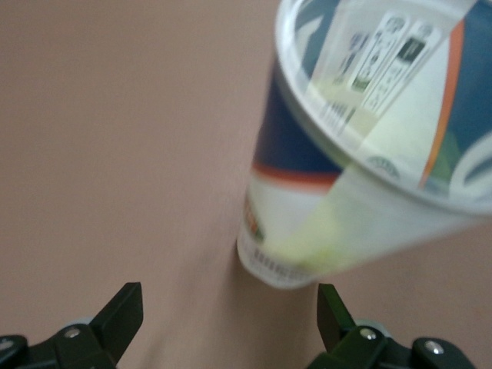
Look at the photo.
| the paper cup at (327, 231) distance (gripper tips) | 3in |
